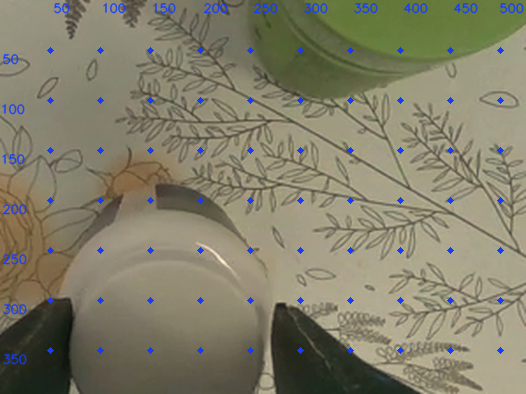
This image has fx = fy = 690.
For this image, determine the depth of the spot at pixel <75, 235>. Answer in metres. Around 0.218 meters.
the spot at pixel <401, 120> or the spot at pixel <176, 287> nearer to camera The spot at pixel <176, 287> is closer to the camera.
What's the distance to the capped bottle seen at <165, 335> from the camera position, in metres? Estimated at 0.133 meters.
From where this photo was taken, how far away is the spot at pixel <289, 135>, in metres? Maybe 0.220 meters.
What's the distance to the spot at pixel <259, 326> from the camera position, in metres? Close to 0.137 meters.
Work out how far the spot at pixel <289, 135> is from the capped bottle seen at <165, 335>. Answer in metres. Somewhere around 0.101 meters.
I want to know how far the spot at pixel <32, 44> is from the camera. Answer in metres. Approximately 0.213 meters.
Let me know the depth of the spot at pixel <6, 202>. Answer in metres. Maybe 0.216 meters.
